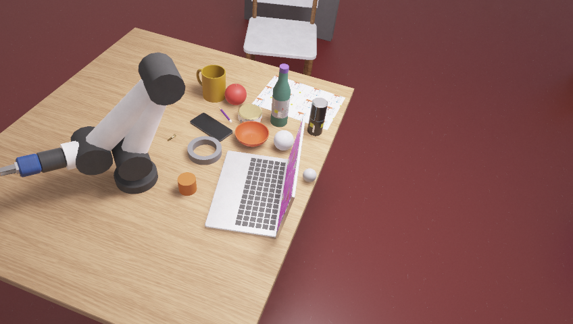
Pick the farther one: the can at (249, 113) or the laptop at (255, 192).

can

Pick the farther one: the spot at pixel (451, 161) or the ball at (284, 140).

spot at pixel (451, 161)

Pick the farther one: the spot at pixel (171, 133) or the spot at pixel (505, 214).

spot at pixel (505, 214)

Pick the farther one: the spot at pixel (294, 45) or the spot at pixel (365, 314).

spot at pixel (294, 45)

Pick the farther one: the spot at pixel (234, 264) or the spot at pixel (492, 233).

spot at pixel (492, 233)

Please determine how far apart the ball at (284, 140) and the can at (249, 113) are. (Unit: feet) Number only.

0.6

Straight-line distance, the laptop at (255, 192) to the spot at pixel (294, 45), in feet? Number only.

5.1

